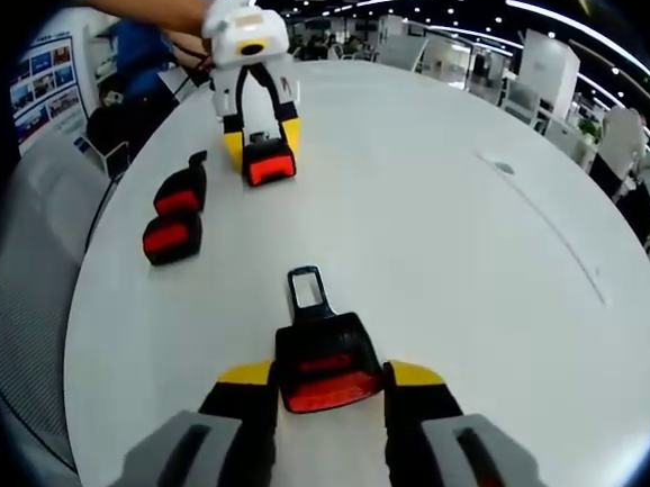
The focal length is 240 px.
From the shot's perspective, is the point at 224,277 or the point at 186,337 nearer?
the point at 186,337

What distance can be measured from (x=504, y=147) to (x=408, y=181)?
1.036ft

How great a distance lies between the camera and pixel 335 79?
0.662 meters

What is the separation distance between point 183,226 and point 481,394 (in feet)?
0.797

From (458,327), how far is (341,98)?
0.518 m

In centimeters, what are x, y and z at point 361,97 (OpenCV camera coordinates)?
(8.7, -34.9, 48.4)

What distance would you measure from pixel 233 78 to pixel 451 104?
61.0 cm

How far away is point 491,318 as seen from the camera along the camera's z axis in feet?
0.447

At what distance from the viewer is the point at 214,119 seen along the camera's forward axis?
0.429 meters

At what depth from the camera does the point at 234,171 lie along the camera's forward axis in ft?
0.866

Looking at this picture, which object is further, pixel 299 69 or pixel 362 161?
pixel 299 69

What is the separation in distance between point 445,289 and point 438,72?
236.06 inches

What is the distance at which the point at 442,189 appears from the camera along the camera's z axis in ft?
0.766

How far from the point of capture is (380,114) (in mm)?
395

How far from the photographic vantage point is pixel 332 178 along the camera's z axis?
24.4cm

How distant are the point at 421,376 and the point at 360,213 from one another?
0.150 meters

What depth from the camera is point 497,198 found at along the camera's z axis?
0.753 feet

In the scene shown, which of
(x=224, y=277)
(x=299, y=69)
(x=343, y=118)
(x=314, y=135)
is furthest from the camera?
(x=299, y=69)

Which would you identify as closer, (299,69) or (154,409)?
(154,409)

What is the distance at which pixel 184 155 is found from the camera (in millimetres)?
315

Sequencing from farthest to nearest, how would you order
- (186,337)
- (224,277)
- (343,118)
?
(343,118)
(224,277)
(186,337)

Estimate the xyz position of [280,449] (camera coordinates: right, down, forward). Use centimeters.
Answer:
(-2.4, 11.0, 9.1)

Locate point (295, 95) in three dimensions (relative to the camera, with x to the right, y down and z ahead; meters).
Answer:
(-0.033, -0.169, 0.231)
